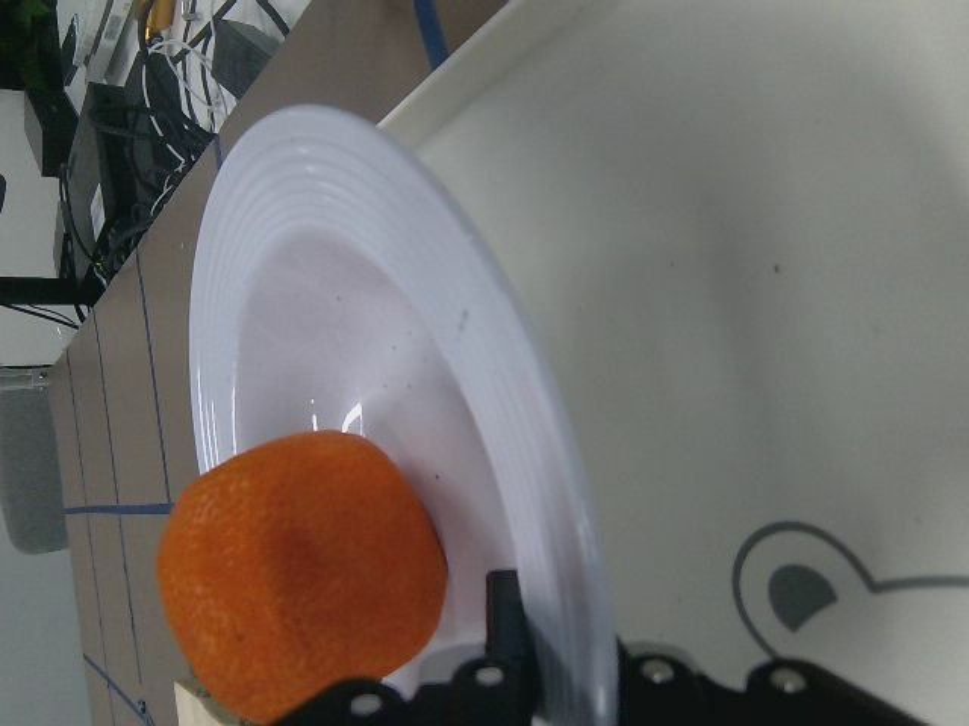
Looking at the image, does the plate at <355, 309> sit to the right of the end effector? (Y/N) N
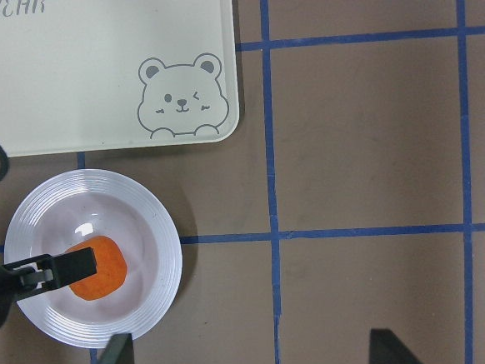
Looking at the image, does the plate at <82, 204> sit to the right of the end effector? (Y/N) N
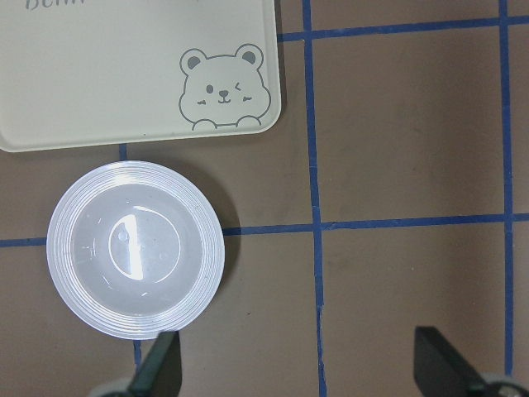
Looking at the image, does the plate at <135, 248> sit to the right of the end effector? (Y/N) N
